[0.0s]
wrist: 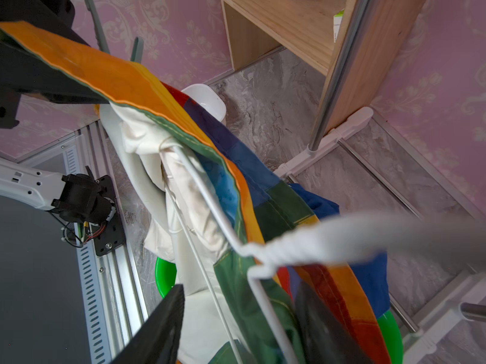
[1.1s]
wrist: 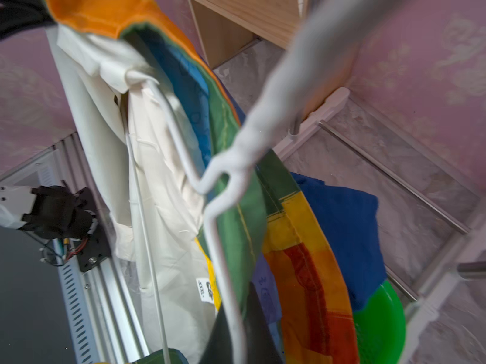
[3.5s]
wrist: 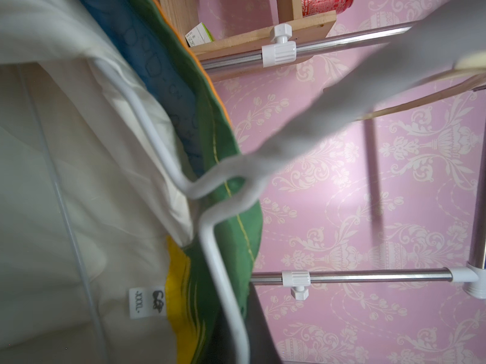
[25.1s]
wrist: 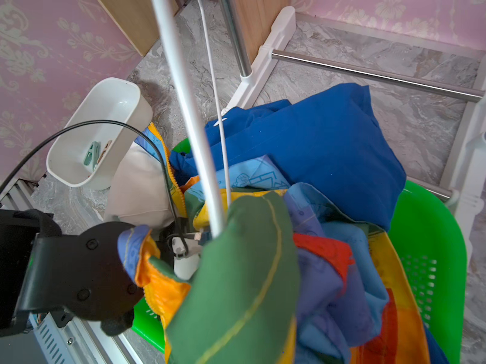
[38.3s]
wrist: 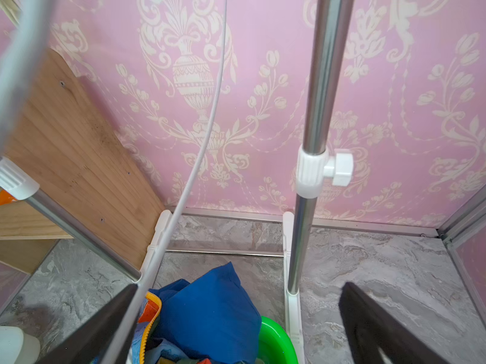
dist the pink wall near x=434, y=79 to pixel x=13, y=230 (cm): 85.3
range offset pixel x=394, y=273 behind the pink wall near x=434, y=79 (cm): 17.4
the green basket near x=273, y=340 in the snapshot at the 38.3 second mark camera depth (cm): 36.7
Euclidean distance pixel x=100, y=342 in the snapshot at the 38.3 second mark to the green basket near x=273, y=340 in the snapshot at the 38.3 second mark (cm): 37.8
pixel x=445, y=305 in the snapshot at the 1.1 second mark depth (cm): 37.7
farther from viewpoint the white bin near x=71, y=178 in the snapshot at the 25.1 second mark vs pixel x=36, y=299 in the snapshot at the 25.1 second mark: white bin near x=71, y=178 in the snapshot at the 25.1 second mark
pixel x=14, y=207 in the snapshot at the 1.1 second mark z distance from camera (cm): 33.5
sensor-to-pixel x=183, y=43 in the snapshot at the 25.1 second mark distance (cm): 56.3
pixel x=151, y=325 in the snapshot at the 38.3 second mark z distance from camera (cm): 29.0
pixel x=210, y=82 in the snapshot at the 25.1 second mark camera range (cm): 49.2
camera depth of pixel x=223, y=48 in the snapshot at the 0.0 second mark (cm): 68.2
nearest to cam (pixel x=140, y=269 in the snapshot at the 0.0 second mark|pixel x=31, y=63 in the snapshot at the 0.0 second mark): pixel x=31, y=63 in the snapshot at the 0.0 second mark
